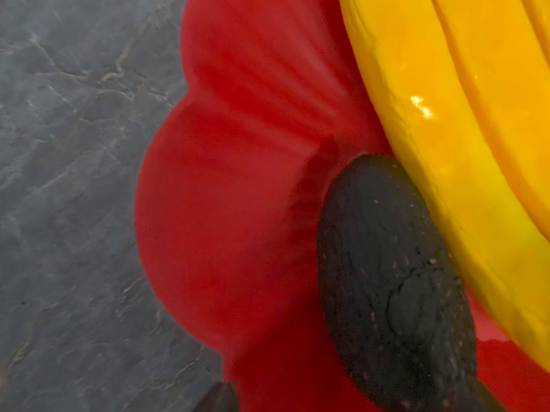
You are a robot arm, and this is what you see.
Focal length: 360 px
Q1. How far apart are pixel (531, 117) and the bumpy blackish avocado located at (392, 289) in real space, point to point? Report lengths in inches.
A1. 3.3

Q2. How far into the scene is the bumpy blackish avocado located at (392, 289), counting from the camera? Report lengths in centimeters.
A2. 11.0

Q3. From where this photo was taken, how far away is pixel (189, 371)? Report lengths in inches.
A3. 6.9

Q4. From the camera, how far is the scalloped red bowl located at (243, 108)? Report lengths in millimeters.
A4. 151

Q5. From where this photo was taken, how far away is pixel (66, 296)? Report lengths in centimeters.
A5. 19.4

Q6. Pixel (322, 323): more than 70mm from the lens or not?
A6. yes

